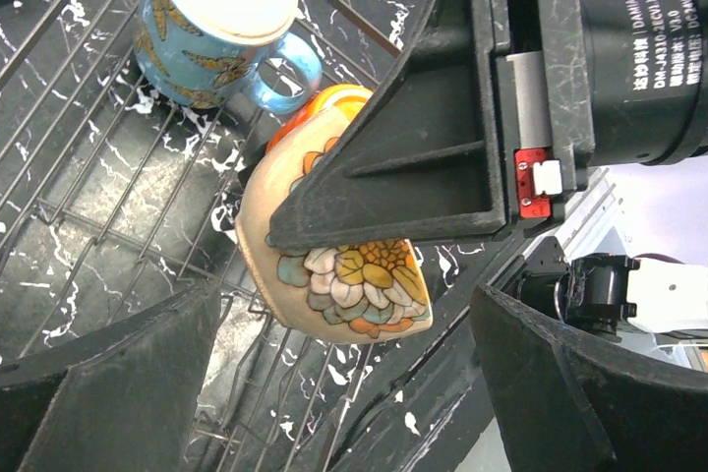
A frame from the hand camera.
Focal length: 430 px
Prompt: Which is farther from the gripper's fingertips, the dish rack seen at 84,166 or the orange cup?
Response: dish rack

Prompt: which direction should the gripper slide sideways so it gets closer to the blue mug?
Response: left

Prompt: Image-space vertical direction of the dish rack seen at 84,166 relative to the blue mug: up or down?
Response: down

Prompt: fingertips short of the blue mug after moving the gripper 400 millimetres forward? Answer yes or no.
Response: no

